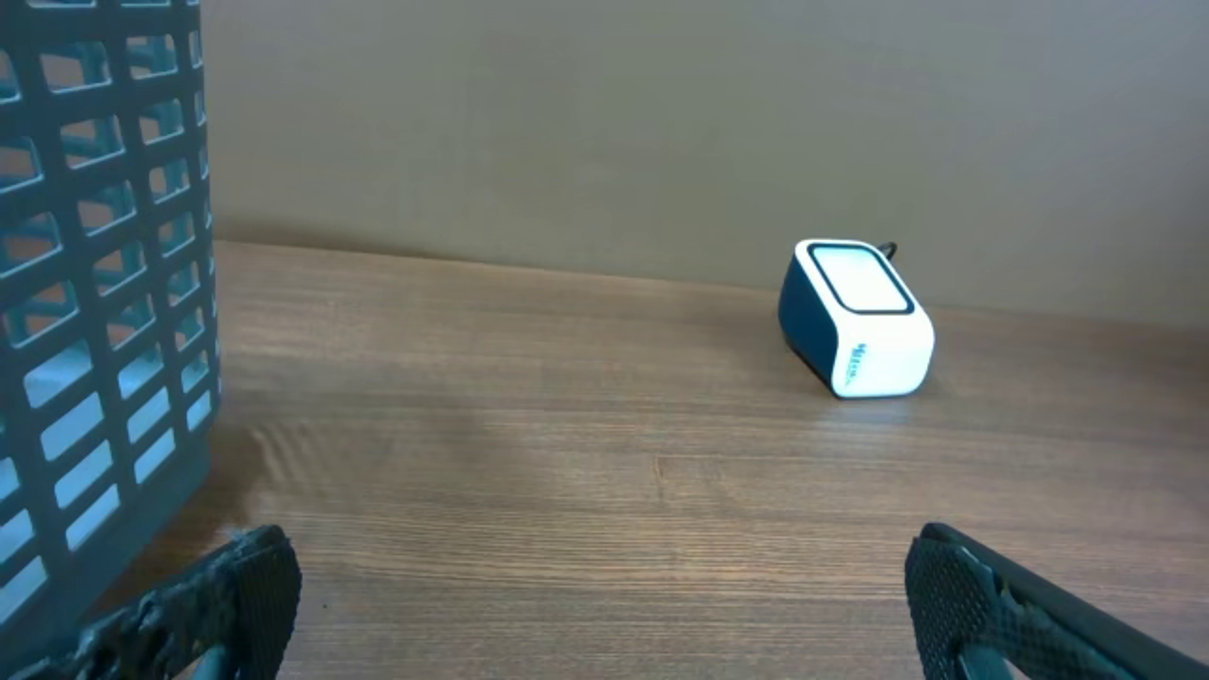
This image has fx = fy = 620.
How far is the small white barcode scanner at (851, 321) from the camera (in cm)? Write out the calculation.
Real size: about 14.5 cm
Edge pixels: (797, 244), (903, 393)
Size in pixels = sqrt((903 - 797)^2 + (393 - 244)^2) = 183 px
Distance from the camera = focal length * real size / size in pixels = 620 * 14.5 / 183 = 49.1 cm
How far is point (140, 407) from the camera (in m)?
0.24
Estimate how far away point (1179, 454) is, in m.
0.47
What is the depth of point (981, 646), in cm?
7.9
